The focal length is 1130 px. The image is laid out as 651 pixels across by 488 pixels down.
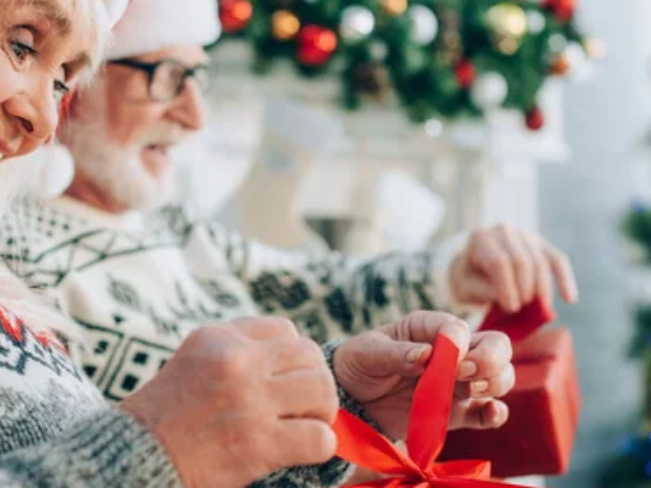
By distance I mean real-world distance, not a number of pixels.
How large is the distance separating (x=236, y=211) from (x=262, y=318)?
2.05 meters

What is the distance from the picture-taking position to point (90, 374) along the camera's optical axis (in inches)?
55.1

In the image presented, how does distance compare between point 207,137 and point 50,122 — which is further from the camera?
point 207,137

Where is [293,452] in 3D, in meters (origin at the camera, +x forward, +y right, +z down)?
(0.71, -0.02, 0.13)

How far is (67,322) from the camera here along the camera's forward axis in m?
1.08

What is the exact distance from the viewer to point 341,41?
2.69 meters

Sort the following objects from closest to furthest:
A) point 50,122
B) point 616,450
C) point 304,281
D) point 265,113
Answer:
point 50,122
point 304,281
point 265,113
point 616,450

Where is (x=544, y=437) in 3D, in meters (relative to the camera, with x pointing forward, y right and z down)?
(1.23, 0.24, 0.21)

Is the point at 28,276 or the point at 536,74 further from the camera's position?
the point at 536,74

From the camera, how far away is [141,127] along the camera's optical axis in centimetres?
171

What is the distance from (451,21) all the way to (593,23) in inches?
63.5

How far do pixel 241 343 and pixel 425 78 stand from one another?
2.14m

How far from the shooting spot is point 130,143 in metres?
1.69

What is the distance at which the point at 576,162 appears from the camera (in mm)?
4176

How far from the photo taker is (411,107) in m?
2.82

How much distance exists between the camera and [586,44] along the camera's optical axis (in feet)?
9.93

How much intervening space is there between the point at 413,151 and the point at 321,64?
55 cm

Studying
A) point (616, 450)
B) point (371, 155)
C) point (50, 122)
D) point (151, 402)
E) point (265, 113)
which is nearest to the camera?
point (151, 402)

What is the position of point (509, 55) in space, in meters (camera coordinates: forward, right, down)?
(2.87, 0.47, -0.48)

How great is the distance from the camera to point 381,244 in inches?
113

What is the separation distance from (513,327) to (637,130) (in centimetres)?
298

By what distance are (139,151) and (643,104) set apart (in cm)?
298

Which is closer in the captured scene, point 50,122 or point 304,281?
point 50,122
